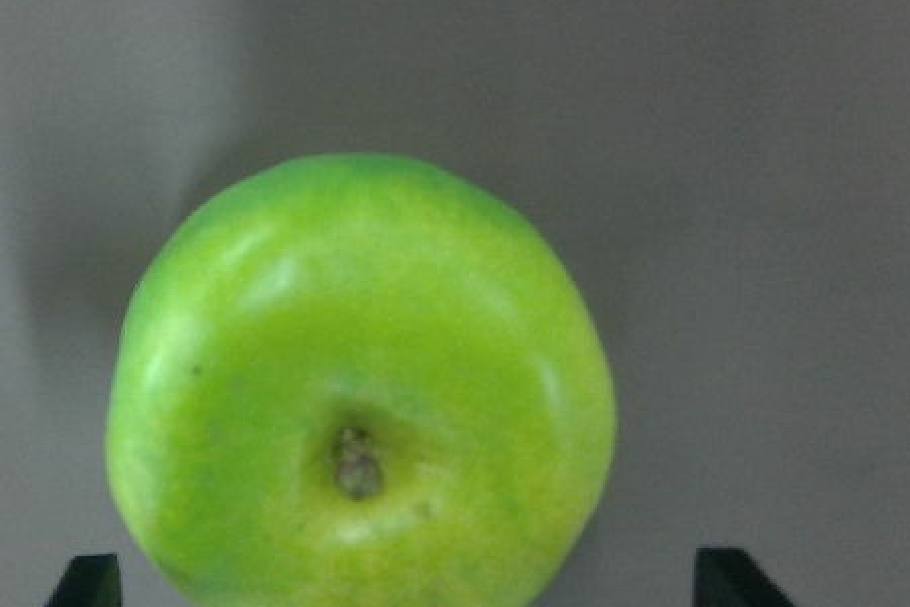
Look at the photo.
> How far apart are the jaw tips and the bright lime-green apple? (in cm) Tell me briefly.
Looks like 3.5 centimeters.
